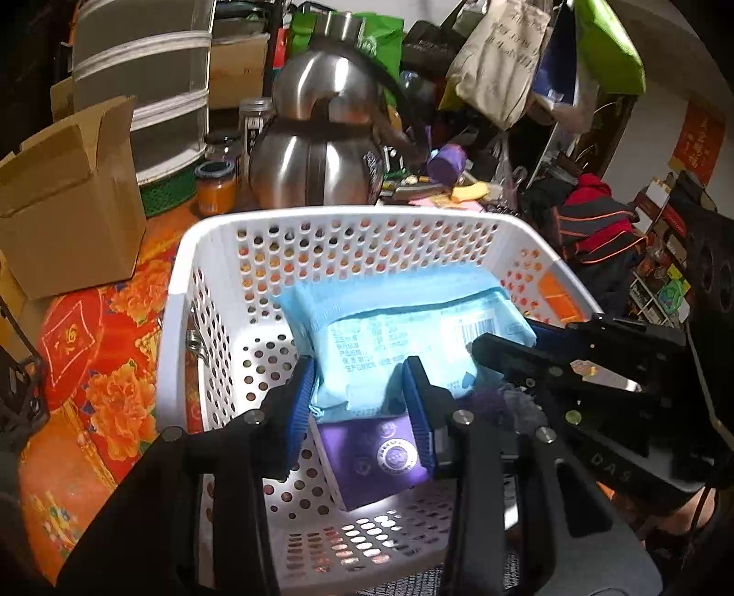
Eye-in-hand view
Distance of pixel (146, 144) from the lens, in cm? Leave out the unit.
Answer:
26.2
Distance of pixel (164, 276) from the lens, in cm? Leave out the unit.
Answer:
27.2
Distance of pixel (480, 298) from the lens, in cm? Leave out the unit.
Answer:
14.8
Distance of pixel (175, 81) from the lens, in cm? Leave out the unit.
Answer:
23.8
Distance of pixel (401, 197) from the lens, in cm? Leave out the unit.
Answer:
42.3
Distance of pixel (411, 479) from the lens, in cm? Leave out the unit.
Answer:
12.2
